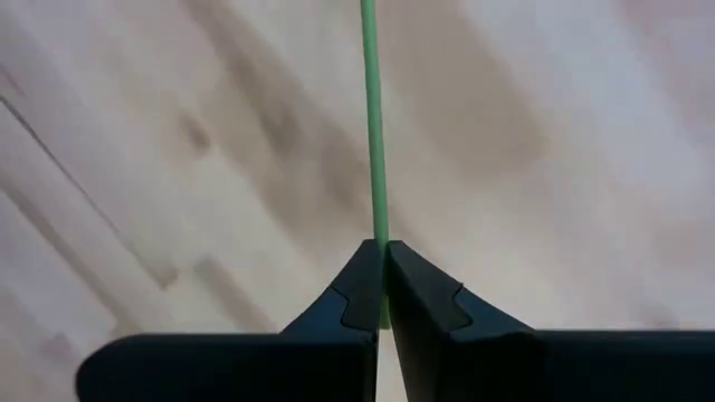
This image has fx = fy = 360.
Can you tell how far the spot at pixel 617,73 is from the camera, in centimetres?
15.1
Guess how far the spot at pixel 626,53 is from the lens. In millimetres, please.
149
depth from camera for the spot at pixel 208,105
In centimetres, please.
18.4
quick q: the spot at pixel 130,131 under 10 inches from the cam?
yes
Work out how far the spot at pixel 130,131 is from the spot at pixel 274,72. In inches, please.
3.5
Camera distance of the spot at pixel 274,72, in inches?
6.9
